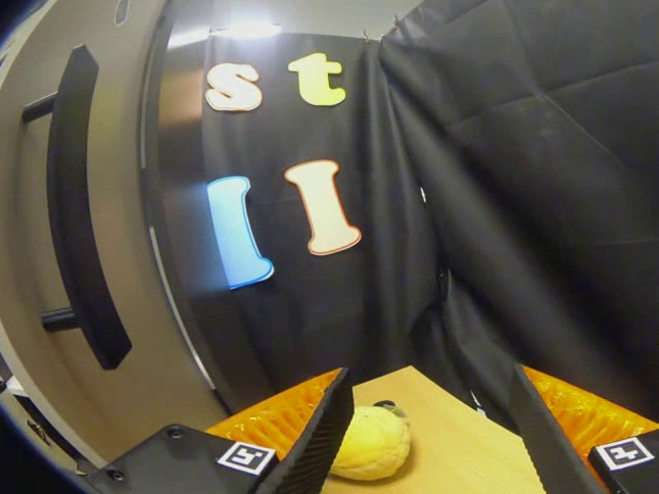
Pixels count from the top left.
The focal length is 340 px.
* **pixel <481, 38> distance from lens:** 59 cm
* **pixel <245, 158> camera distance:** 87 cm
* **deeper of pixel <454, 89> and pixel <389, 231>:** pixel <389, 231>
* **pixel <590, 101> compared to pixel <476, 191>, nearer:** pixel <590, 101>
